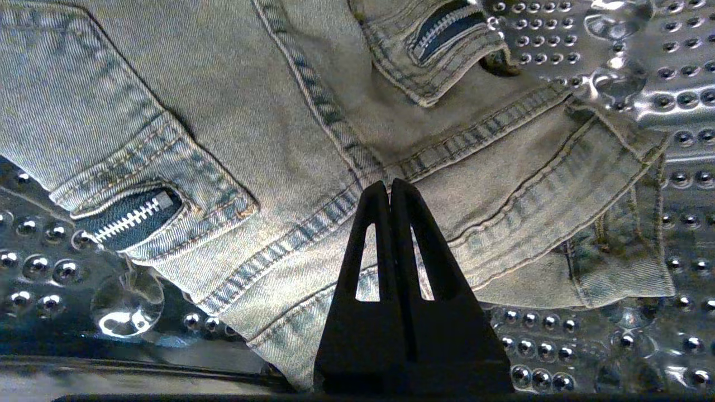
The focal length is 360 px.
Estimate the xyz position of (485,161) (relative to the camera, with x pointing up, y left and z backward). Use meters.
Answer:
(0.020, -0.058, -0.166)

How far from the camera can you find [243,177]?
0.493 ft

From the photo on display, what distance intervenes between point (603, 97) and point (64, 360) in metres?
0.33

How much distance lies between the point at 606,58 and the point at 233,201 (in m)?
0.25

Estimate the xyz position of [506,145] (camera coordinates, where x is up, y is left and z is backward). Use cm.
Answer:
(2.7, -6.9, -16.8)

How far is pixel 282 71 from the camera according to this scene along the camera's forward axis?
0.15 meters

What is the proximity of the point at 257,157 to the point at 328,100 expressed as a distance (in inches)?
1.59

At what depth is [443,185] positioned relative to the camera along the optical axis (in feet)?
0.53

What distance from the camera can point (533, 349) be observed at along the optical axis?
19.6 centimetres

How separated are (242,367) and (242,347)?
10mm

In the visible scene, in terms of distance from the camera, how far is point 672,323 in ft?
0.59

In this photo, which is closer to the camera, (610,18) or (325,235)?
(325,235)

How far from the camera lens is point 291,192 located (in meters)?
0.15

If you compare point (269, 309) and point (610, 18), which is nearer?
point (269, 309)

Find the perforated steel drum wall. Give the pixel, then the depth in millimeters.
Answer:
(658, 62), 221 millimeters

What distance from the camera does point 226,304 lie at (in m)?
0.17

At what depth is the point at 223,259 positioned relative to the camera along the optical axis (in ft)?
0.52
